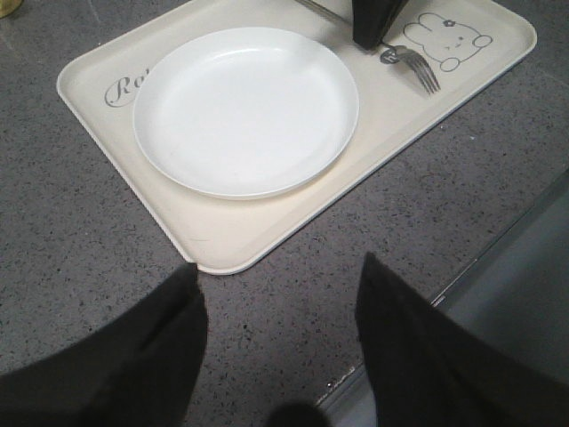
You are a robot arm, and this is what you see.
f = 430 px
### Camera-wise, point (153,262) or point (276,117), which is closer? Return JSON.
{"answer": "point (153,262)"}

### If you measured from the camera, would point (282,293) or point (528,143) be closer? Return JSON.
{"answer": "point (282,293)"}

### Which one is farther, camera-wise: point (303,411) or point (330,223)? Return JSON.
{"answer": "point (330,223)"}

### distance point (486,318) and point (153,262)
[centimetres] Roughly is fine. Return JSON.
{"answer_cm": 22}

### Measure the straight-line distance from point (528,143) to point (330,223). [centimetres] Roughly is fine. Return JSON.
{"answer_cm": 17}

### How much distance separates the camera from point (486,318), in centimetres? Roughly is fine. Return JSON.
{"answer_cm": 28}

